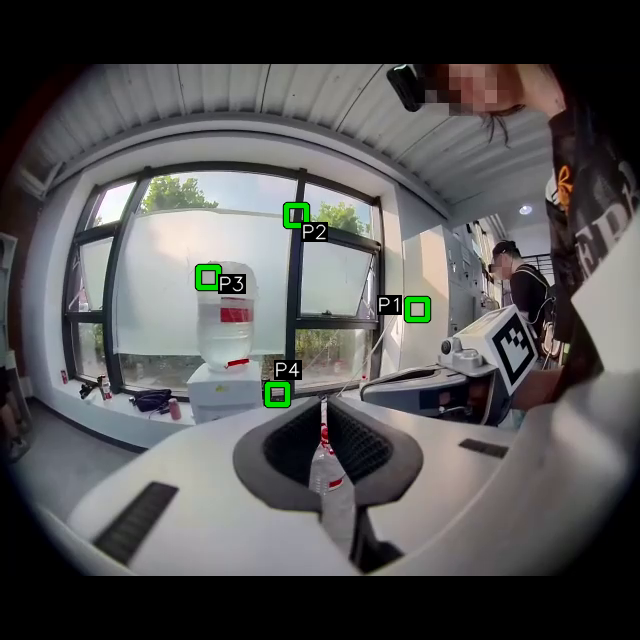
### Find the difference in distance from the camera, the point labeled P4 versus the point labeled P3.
68.0 centimetres behind.

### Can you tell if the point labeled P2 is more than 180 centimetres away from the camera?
No.

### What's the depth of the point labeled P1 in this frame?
Looks like 114.1 centimetres.

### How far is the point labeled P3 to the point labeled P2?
Just about 102.5 centimetres.

